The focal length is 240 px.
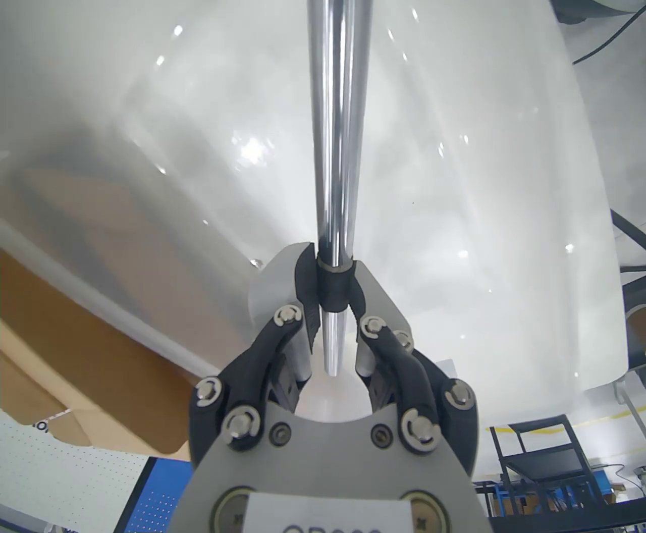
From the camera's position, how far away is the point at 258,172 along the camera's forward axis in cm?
18.3

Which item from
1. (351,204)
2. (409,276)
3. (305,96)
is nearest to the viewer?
(351,204)

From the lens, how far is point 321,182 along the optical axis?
9.0 cm

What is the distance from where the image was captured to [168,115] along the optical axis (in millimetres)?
161

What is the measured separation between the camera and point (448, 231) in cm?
19.9

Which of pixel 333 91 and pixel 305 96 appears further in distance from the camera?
pixel 305 96

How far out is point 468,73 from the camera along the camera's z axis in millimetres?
128

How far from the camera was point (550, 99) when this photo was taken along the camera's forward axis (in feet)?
0.407

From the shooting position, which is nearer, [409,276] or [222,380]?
[222,380]

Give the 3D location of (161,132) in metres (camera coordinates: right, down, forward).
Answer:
(-0.111, -0.098, 0.168)

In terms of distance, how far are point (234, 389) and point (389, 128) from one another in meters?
0.170

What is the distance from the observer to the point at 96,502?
1184mm

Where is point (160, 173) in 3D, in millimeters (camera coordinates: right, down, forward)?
(-121, -73, 183)

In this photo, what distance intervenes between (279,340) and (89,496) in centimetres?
208.3

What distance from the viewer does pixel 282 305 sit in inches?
4.00

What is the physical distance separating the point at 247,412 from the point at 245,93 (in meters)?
0.176

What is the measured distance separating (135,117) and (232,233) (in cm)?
10.8

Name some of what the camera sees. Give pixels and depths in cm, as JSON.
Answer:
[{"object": "chrome rod", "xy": [335, 127], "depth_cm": 7.5}]
